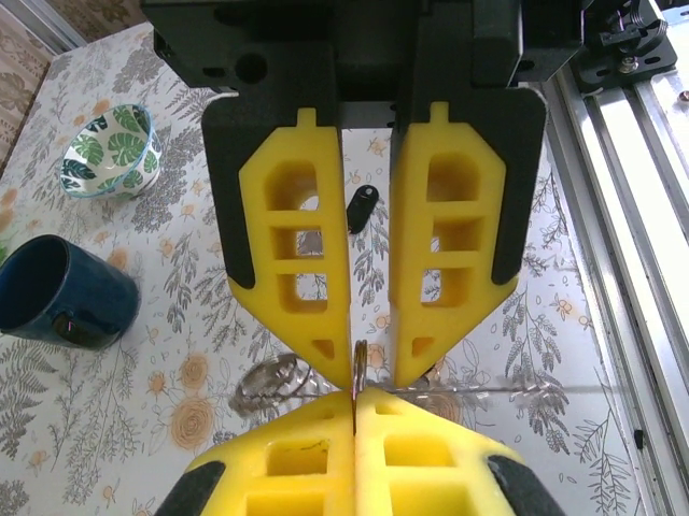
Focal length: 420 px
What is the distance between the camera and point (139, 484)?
13.1 in

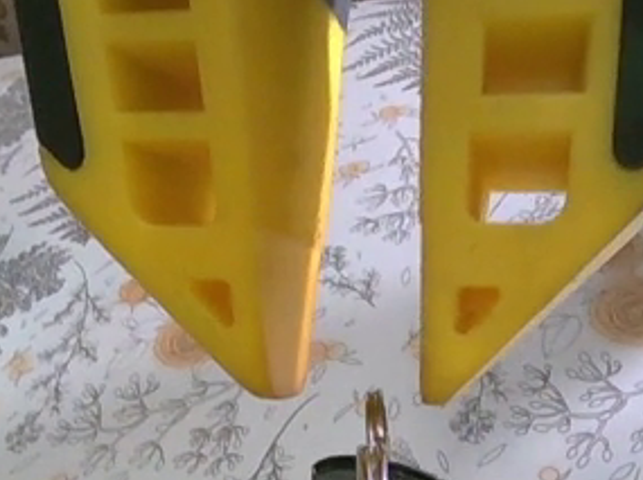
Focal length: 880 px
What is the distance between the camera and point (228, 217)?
3.9 in

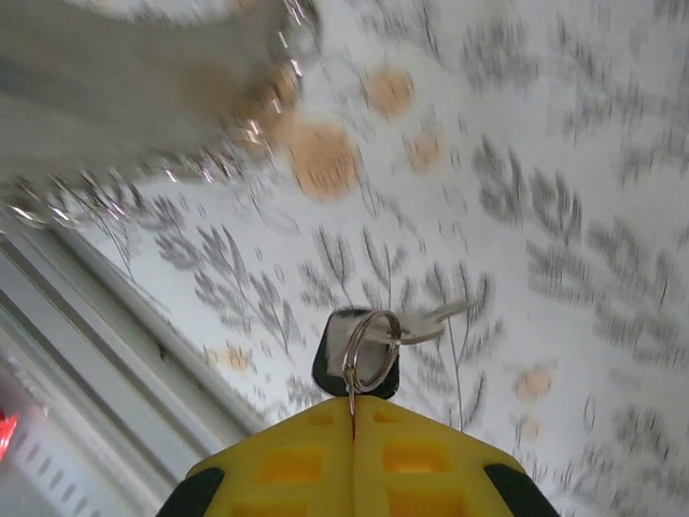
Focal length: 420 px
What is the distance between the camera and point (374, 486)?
2.3 in

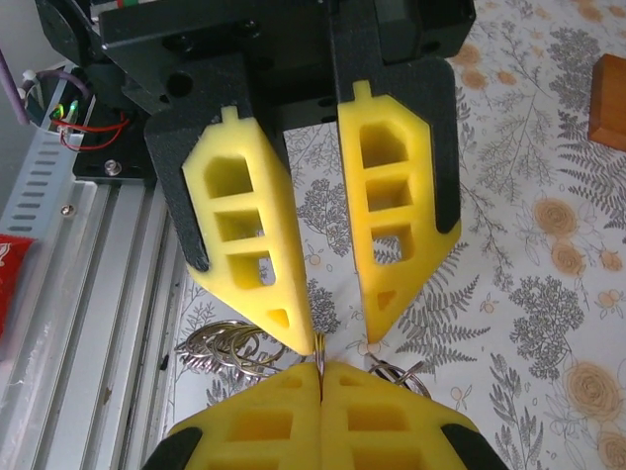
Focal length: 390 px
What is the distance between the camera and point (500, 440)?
10.4 in

